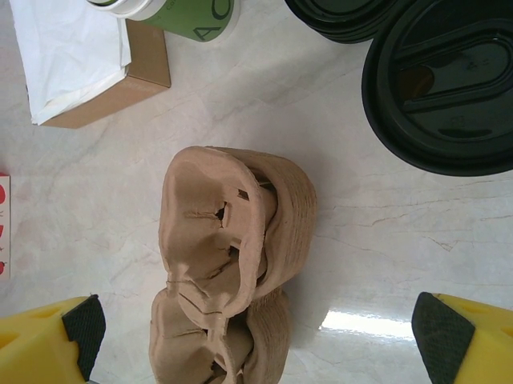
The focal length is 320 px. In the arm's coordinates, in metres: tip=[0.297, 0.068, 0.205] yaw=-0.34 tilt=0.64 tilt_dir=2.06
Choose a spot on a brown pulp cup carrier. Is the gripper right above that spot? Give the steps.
Brown pulp cup carrier: at (232, 264)
Spot straight below the gripper: (370, 224)
Offset right in the image ≈ -0.087 m
Offset up in the image ≈ -0.026 m
Image right, in the arm's axes = (cos(yaw), sin(yaw)) = (cos(-0.34), sin(-0.34)) = (0.943, -0.333)
Image up, in the arm's axes = (-sin(yaw), cos(yaw)) = (0.333, 0.943)
Move = offset right × image right + offset up × image up = -0.087 × (0.943, -0.333) + (-0.026) × (0.333, 0.943) = (-0.091, 0.004) m
New position = tip + move = (0.297, 0.068) + (-0.091, 0.004) = (0.206, 0.072) m
Distance to move = √((-0.091)² + 0.004²) = 0.091 m
Lined up (within 0.02 m)? 0.091 ≥ 0.02, so no
